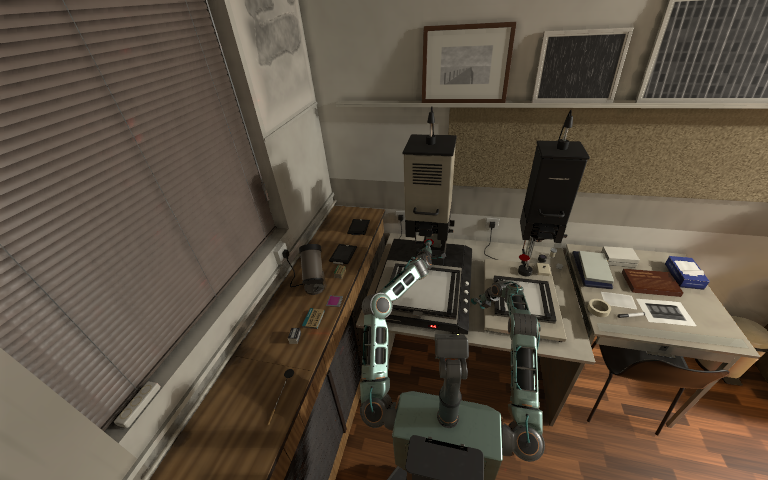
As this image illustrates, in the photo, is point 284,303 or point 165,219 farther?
point 284,303

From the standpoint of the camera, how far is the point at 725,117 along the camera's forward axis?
1.61 m

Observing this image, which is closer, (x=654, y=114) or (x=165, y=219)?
(x=165, y=219)

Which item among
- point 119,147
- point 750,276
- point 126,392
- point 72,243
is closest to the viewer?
point 72,243

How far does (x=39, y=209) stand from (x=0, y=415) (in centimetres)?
46.6

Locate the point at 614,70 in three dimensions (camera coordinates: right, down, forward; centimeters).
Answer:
(109.0, -80.1, 158.0)

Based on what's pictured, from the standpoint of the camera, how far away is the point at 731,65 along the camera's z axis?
4.819 ft

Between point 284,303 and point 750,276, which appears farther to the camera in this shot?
point 750,276

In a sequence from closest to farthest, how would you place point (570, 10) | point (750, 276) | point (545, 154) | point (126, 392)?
point (126, 392)
point (545, 154)
point (570, 10)
point (750, 276)

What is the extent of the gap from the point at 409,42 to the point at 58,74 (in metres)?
1.45

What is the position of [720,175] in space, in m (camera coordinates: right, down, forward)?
(1.774, -0.340, 1.762)

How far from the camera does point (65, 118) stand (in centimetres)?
85.3

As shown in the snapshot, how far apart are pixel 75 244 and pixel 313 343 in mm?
920

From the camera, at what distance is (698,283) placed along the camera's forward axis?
180.8 cm

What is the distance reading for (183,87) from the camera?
1.19 meters

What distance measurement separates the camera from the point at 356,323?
1849 millimetres

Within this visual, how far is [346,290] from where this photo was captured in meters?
1.77

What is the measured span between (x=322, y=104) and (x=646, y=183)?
192.6 centimetres

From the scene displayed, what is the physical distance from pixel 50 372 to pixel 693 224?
9.610 ft

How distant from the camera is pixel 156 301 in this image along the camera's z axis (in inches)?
45.94

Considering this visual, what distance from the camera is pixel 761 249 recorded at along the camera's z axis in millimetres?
1952

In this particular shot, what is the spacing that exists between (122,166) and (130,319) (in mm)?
484

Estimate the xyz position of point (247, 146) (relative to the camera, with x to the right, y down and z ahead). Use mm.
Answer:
(-641, -439, 1568)
